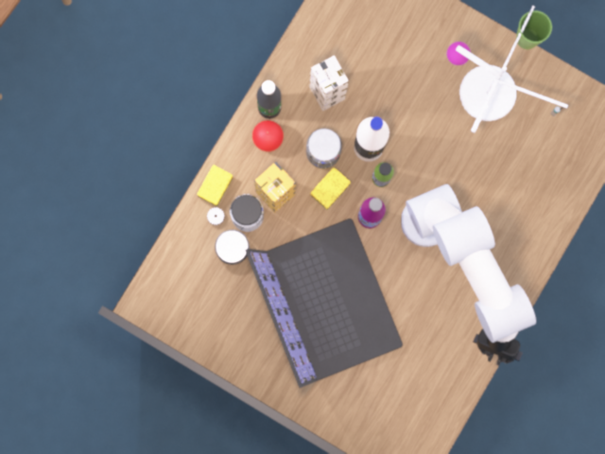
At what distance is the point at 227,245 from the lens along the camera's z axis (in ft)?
11.030

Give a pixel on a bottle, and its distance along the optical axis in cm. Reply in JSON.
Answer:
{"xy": [371, 139], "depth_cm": 321.3}

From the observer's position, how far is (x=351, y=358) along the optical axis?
3355mm

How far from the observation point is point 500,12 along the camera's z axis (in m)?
4.368

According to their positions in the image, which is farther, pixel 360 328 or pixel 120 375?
pixel 120 375

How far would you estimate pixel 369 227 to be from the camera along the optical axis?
3381 mm

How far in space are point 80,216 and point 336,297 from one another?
1208 mm

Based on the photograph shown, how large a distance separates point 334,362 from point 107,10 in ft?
5.241

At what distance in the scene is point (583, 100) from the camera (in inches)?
135.99

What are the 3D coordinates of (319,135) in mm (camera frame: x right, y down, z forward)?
(43, -224, 3331)

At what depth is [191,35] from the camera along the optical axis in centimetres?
434.5

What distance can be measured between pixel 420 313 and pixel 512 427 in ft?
3.237

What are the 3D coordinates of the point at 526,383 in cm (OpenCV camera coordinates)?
(69.6, 48.7, 422.5)

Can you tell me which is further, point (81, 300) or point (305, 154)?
point (81, 300)

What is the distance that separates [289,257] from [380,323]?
27.8 cm

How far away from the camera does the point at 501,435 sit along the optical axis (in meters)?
4.204

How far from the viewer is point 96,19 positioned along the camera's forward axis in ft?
14.265
